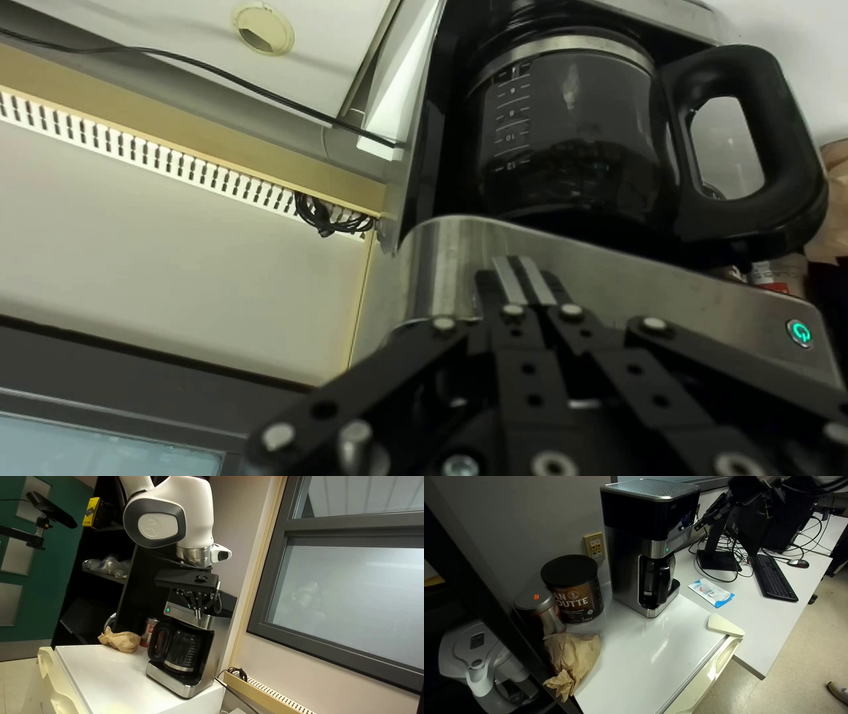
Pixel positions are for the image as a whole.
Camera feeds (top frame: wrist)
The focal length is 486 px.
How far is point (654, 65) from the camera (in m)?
0.302
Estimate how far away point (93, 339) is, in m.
0.466
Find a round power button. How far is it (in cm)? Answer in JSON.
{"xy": [799, 332], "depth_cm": 19.9}
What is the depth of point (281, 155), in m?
0.603
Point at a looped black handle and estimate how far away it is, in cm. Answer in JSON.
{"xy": [788, 165], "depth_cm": 23.1}
